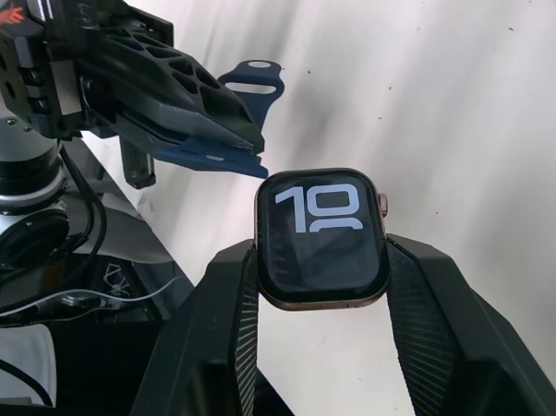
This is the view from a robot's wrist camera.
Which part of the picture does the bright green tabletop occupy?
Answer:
The tabletop is not green but white, and it fills much of the centre and right of the picture.
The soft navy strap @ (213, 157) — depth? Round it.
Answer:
12 centimeters.
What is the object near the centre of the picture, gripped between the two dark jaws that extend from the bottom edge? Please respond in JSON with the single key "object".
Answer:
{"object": "smartwatch"}
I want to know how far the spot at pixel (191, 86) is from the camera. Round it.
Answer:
12 centimeters.
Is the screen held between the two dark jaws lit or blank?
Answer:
Lit, showing large digits
